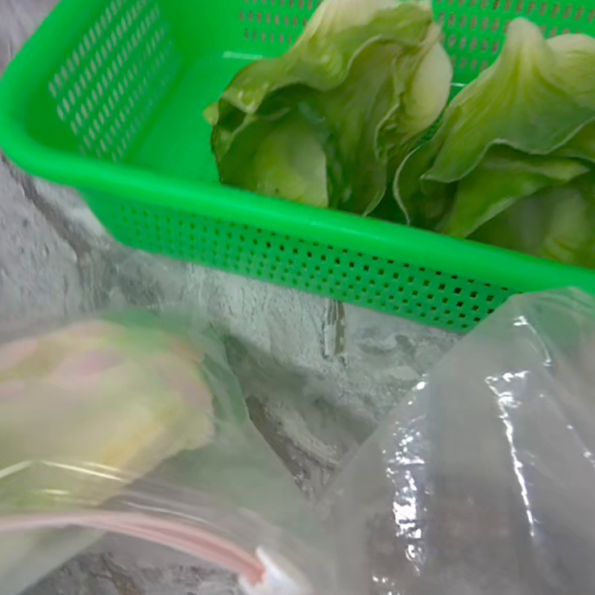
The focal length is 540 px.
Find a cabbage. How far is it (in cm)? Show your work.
Pixel: (317, 119)
Edge pixels: (274, 58), (408, 147)
Size in pixels = √((408 - 274)² + (147 - 58)²) = 161 px
Actual size ≈ 8.1 cm
Depth = focal length × actual size / size in pixels = 540 × 8.1 / 161 = 27.2 cm
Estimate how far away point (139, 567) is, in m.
0.268
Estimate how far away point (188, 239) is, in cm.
31.2
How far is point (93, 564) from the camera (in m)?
0.271
